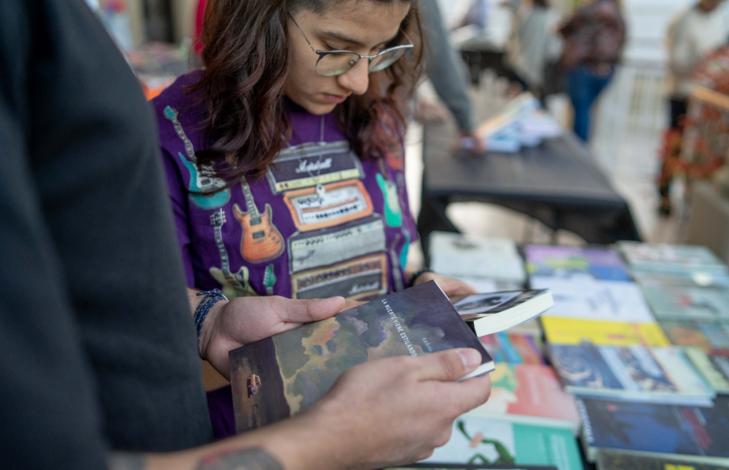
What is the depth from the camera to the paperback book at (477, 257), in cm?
176.1
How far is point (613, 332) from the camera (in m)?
1.39
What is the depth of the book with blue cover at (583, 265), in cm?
176.0
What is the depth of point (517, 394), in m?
1.13
